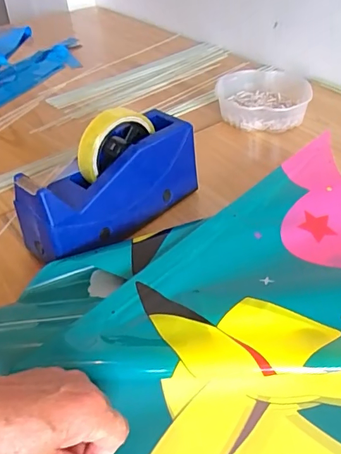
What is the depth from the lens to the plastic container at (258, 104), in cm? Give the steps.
Opposite edges: (215, 94), (312, 96)
Actual span across the line of sight ≈ 16.4 cm
Span in pixels = √((312 - 215)² + (96 - 94)²) = 97 px
Focal length ≈ 430 px
Depth = focal length · actual span / span in pixels = 430 · 16.4 / 97 = 72.7 cm
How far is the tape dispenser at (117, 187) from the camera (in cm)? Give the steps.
Opposite edges: (20, 230), (194, 143)
Actual span across the line of sight ≈ 20.9 cm
Span in pixels = √((194 - 20)² + (230 - 143)²) = 195 px
Depth = focal length · actual span / span in pixels = 430 · 20.9 / 195 = 46.1 cm
